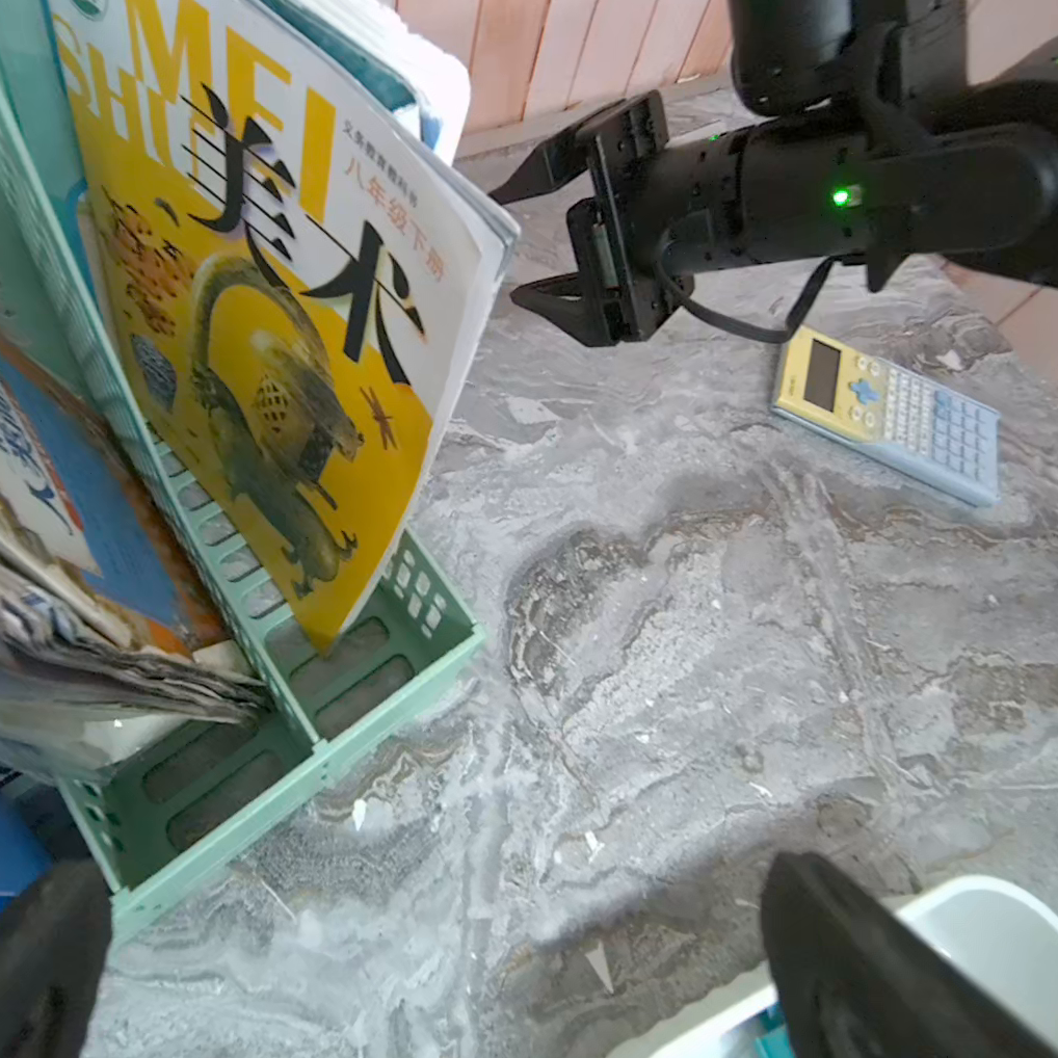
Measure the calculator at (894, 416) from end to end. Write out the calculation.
Physical size ≈ 16.3 cm
Edges: (780, 363), (997, 464)
Size in the image = √((997 - 780)² + (464 - 363)²) = 239 px
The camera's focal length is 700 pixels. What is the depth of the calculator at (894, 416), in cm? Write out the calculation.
Depth = focal length × physical size / size in the image = 700 × 16.3 / 239 = 47.7 cm
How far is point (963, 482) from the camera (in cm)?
47.7
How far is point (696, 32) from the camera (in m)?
0.644
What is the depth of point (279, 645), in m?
0.363
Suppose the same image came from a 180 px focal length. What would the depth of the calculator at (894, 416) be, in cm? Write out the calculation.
Depth = focal length × physical size / size in the image = 180 × 16.3 / 239 = 12.3 cm
